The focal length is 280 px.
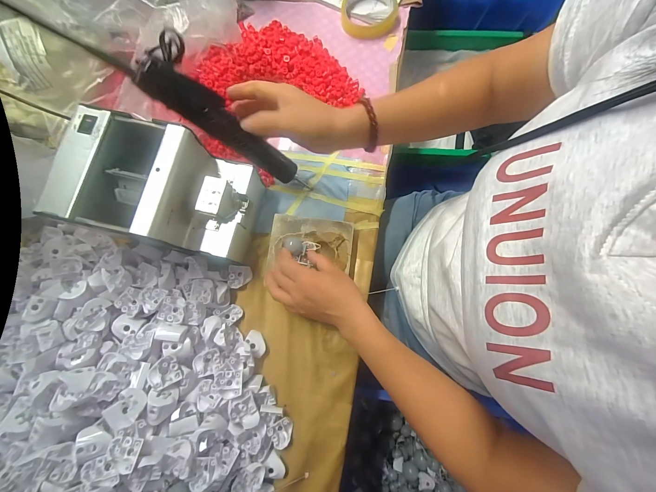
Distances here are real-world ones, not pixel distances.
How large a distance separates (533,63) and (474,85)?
5.1cm

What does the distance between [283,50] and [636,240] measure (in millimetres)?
492

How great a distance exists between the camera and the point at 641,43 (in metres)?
0.154

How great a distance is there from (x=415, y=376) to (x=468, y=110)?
28.7 cm

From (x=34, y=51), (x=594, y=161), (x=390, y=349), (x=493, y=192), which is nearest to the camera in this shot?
(x=594, y=161)

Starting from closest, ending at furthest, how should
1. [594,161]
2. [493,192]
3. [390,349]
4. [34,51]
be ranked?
1. [594,161]
2. [493,192]
3. [390,349]
4. [34,51]

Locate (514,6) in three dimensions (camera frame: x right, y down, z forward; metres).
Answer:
(0.572, -0.736, 0.859)

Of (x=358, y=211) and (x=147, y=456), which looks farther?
(x=358, y=211)

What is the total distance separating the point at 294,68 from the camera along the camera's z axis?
1.455 feet

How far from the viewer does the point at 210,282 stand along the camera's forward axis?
0.387 m

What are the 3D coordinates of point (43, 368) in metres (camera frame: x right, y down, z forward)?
(-0.338, 0.145, 0.332)

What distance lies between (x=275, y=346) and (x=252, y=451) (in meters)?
0.123

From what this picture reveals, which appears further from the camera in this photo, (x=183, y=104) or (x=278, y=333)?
(x=278, y=333)

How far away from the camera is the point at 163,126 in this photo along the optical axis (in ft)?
0.998

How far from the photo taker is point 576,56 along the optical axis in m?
0.208

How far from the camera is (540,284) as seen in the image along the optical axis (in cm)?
17.3

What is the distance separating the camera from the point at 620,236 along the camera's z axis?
0.469 ft

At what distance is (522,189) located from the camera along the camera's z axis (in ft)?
0.637

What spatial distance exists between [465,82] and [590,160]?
0.612 feet

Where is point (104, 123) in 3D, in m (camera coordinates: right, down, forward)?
(-0.242, -0.133, 0.302)

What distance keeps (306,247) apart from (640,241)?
0.300m

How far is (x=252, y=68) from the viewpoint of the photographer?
0.440m

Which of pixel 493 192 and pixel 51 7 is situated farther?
pixel 51 7
